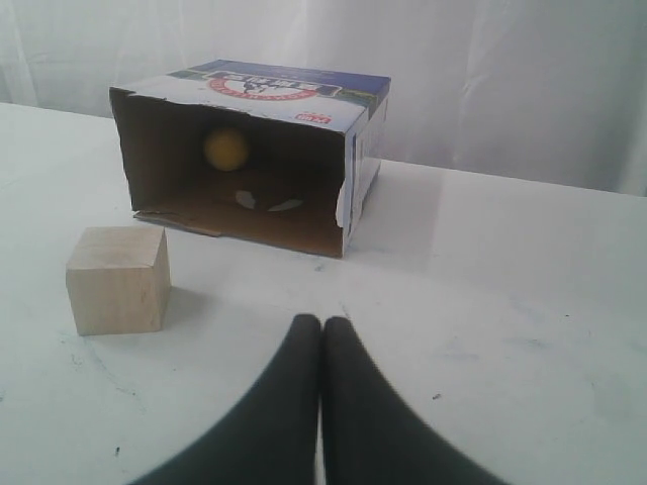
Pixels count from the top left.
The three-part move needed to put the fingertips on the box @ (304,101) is 11 mm left, 13 mm up and 374 mm forward.
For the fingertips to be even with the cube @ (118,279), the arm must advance 215 mm.
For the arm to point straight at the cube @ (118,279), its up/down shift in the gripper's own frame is 90 mm down.
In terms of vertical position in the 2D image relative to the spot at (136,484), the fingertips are further up.
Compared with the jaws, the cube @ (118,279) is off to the left.
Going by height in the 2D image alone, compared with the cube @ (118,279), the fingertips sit lower.
